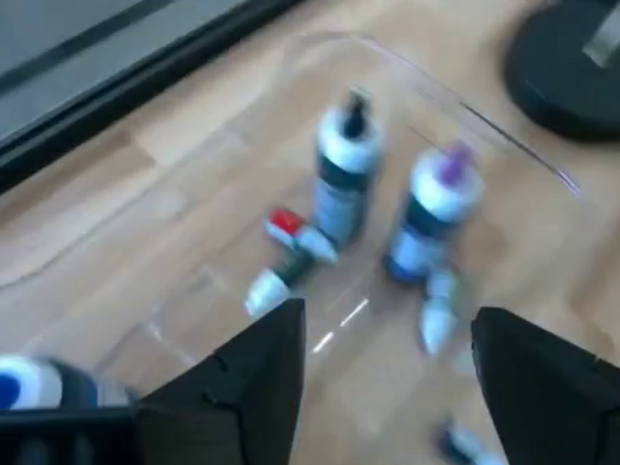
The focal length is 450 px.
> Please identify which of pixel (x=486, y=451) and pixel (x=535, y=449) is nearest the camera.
pixel (x=535, y=449)
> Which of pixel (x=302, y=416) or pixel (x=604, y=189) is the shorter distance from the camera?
Pretty sure it's pixel (x=302, y=416).
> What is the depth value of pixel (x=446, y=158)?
That's 0.197 m.
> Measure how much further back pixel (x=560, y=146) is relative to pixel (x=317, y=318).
0.065 m more distance.
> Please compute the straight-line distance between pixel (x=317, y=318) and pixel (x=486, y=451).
~0.119 m
